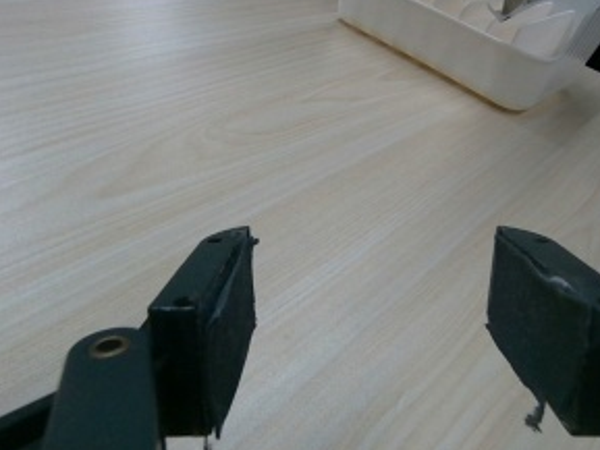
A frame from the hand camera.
<question>depth from camera for the rack near <476, 59>
Report lengths in cm.</question>
<answer>34.8 cm</answer>
